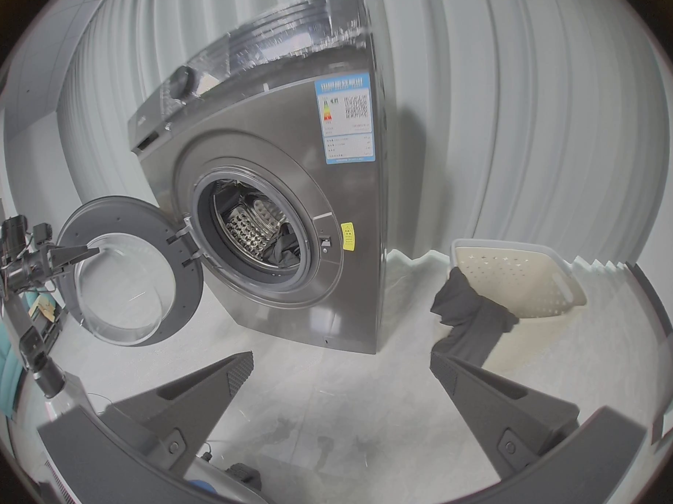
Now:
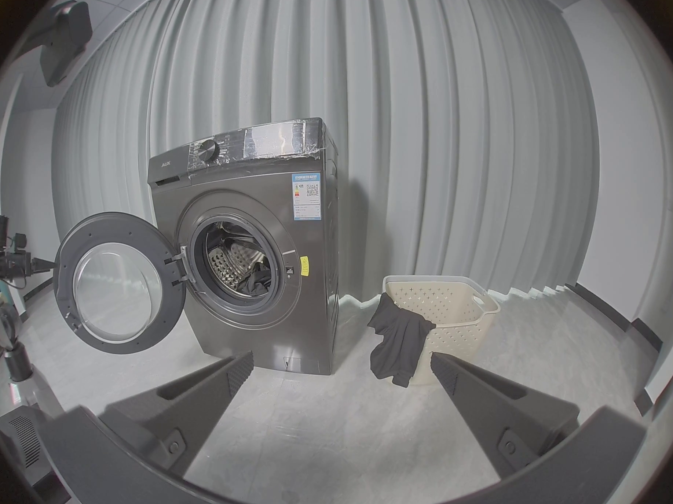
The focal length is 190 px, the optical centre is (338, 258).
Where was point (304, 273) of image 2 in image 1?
[348, 247]
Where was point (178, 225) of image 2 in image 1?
[173, 193]
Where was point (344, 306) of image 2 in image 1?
[391, 264]
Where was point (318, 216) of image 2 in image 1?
[369, 155]
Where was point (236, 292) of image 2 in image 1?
[262, 262]
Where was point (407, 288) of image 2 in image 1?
[479, 256]
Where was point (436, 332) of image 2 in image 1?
[516, 326]
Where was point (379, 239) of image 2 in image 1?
[437, 184]
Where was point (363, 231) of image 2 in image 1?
[418, 173]
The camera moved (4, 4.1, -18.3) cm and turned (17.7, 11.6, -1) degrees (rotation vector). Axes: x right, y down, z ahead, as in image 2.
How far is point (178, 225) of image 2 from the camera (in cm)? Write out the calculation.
Match in image 1: (173, 193)
Lens distortion: too large to triangulate
Estimated depth: about 49.5 cm
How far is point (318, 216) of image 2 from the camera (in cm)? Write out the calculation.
Match in image 1: (369, 155)
Lens distortion: too large to triangulate
Estimated depth: about 44.8 cm
